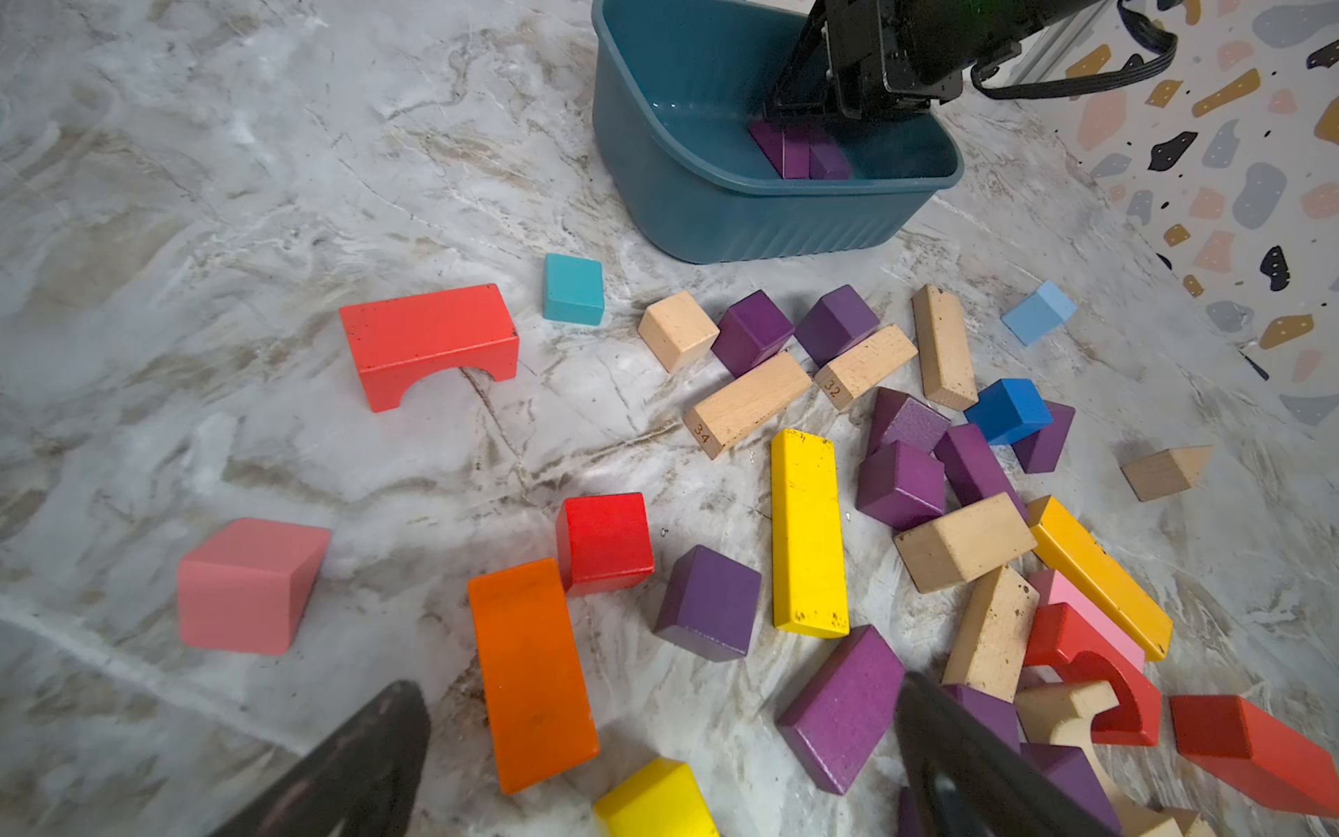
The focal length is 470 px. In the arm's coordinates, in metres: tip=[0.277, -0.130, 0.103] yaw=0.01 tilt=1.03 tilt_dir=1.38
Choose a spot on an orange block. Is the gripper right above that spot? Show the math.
Orange block: at (541, 722)
Spot straight below the gripper: (601, 704)
Offset right in the image ≈ -0.018 m
Offset up in the image ≈ -0.005 m
Image right, in the arm's axes = (cos(yaw), sin(yaw)) = (cos(0.01), sin(0.01)) = (1.000, 0.010)
Image up, in the arm's axes = (-sin(yaw), cos(yaw)) = (-0.010, 1.000)
Move = offset right × image right + offset up × image up = -0.018 × (1.000, 0.010) + (-0.005) × (-0.010, 1.000) = (-0.018, -0.005) m
New position = tip + move = (0.277, -0.130) + (-0.018, -0.005) = (0.259, -0.135) m
Length of the move = √((-0.018)² + (-0.005)²) = 0.019 m
Lined up (within 0.02 m)? 0.019 < 0.02, so yes
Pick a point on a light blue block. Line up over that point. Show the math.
Light blue block: at (574, 277)
Spot straight below the gripper: (601, 704)
Offset right in the image ≈ -0.024 m
Offset up in the image ≈ 0.171 m
Image right, in the arm's axes = (cos(yaw), sin(yaw)) = (cos(0.01), sin(0.01)) = (1.000, 0.010)
Image up, in the arm's axes = (-sin(yaw), cos(yaw)) = (-0.010, 1.000)
Move = offset right × image right + offset up × image up = -0.024 × (1.000, 0.010) + 0.171 × (-0.010, 1.000) = (-0.026, 0.171) m
New position = tip + move = (0.277, -0.130) + (-0.026, 0.171) = (0.251, 0.041) m
Length of the move = √((-0.026)² + 0.171²) = 0.173 m
Lined up before moving (within 0.02 m)? 0.173 ≥ 0.02, so no
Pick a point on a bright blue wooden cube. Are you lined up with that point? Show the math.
Bright blue wooden cube: at (1011, 413)
Spot straight below the gripper: (601, 704)
Offset right in the image ≈ 0.236 m
Offset up in the image ≈ 0.144 m
Image right, in the arm's axes = (cos(yaw), sin(yaw)) = (cos(0.01), sin(0.01)) = (1.000, 0.010)
Image up, in the arm's axes = (-sin(yaw), cos(yaw)) = (-0.010, 1.000)
Move = offset right × image right + offset up × image up = 0.236 × (1.000, 0.010) + 0.144 × (-0.010, 1.000) = (0.235, 0.146) m
New position = tip + move = (0.277, -0.130) + (0.235, 0.146) = (0.512, 0.016) m
Length of the move = √(0.235² + 0.146²) = 0.277 m
Lined up (within 0.02 m)? 0.277 ≥ 0.02, so no
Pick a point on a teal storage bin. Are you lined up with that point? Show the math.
Teal storage bin: at (690, 56)
Spot straight below the gripper: (601, 704)
Offset right in the image ≈ 0.033 m
Offset up in the image ≈ 0.362 m
Image right, in the arm's axes = (cos(yaw), sin(yaw)) = (cos(0.01), sin(0.01)) = (1.000, 0.010)
Image up, in the arm's axes = (-sin(yaw), cos(yaw)) = (-0.010, 1.000)
Move = offset right × image right + offset up × image up = 0.033 × (1.000, 0.010) + 0.362 × (-0.010, 1.000) = (0.029, 0.362) m
New position = tip + move = (0.277, -0.130) + (0.029, 0.362) = (0.306, 0.232) m
Length of the move = √(0.029² + 0.362²) = 0.363 m
Lined up (within 0.02 m)? 0.363 ≥ 0.02, so no
